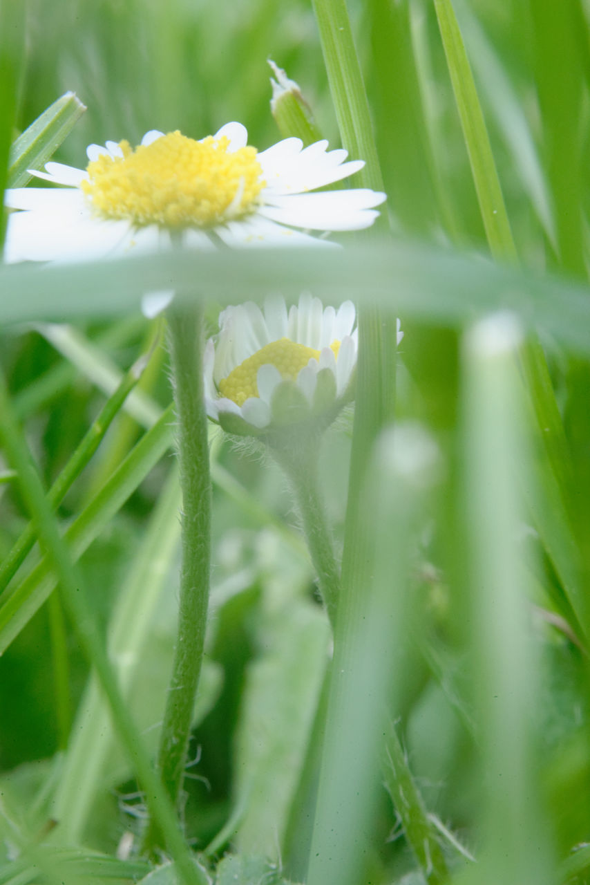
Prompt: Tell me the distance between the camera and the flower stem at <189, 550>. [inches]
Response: ~2.4 inches.

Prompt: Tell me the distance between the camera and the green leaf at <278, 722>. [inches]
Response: ~3.1 inches.

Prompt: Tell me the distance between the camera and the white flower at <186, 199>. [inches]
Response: ~2.3 inches.

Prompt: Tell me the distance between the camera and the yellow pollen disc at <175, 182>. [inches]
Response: ~2.3 inches.

